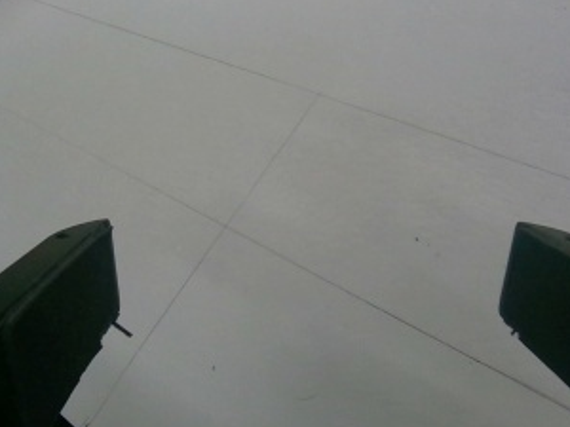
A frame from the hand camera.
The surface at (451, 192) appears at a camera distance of 194 mm.
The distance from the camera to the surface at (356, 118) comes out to 221 mm.
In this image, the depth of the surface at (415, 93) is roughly 222 mm.
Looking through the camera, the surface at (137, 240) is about 209 mm away.
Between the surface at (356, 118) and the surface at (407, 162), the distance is 38 mm.
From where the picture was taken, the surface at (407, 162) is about 205 mm away.
